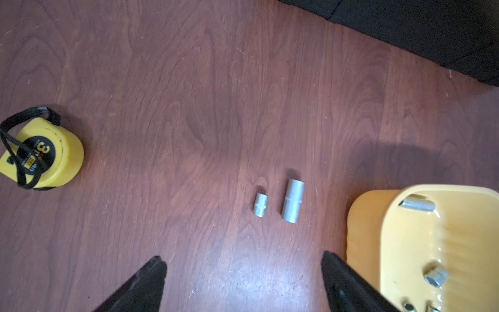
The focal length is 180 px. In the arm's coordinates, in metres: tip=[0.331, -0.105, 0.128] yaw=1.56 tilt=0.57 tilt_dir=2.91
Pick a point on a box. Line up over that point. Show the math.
Box: at (364, 229)
Where the gripper would land: (232, 213)
Offset right in the picture ≈ 0.139 m
Offset up in the picture ≈ -0.012 m
Picture right, in the arm's axes = (cos(yaw), sin(yaw)) = (cos(1.56), sin(1.56)) = (0.011, 1.000)
Picture up, in the arm's axes = (-sin(yaw), cos(yaw)) = (-1.000, 0.011)
Move = offset right * picture right + offset up * picture up = 0.139 * (0.011, 1.000) + (-0.012) * (-1.000, 0.011) = (0.014, 0.139) m
Target = tip + move = (0.331, -0.105) + (0.014, 0.139) = (0.345, 0.034) m
Distance to move = sqrt(0.014^2 + 0.139^2) = 0.140 m
Lined up already (within 0.02 m)? 0.140 >= 0.02, so no
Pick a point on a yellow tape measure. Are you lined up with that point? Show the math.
Yellow tape measure: at (40, 154)
Where the gripper would land: (232, 213)
Offset right in the picture ≈ -0.180 m
Offset up in the picture ≈ 0.061 m
Picture right, in the arm's axes = (cos(yaw), sin(yaw)) = (cos(1.56), sin(1.56)) = (0.011, 1.000)
Picture up, in the arm's axes = (-sin(yaw), cos(yaw)) = (-1.000, 0.011)
Move = offset right * picture right + offset up * picture up = -0.180 * (0.011, 1.000) + 0.061 * (-1.000, 0.011) = (-0.063, -0.179) m
Target = tip + move = (0.331, -0.105) + (-0.063, -0.179) = (0.268, -0.284) m
Distance to move = sqrt((-0.063)^2 + (-0.179)^2) = 0.190 m
Lined up (within 0.02 m)? 0.190 >= 0.02, so no
